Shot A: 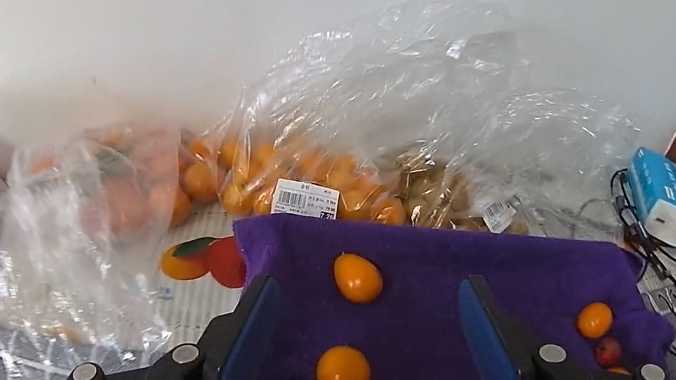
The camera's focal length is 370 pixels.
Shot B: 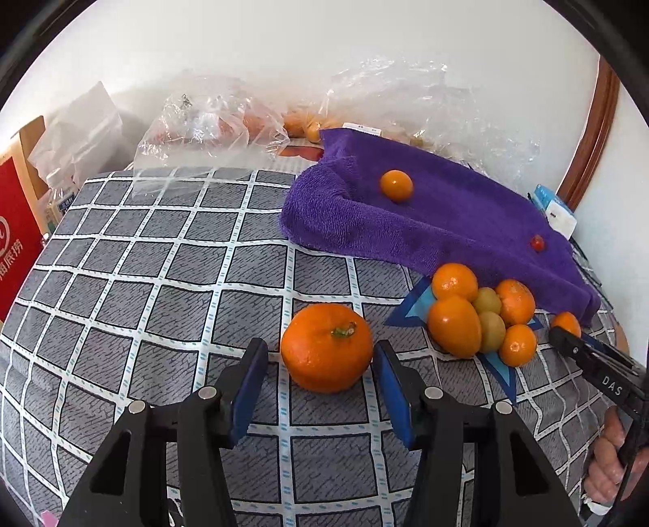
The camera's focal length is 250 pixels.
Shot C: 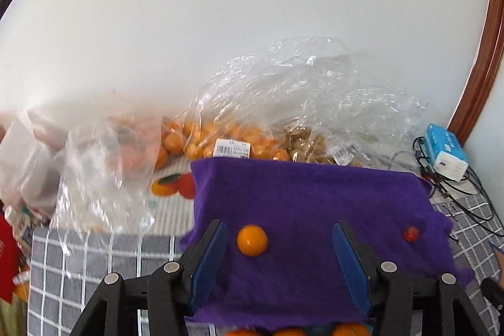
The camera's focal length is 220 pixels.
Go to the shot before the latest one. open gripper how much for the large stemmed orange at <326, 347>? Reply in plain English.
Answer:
3.9 cm or so.
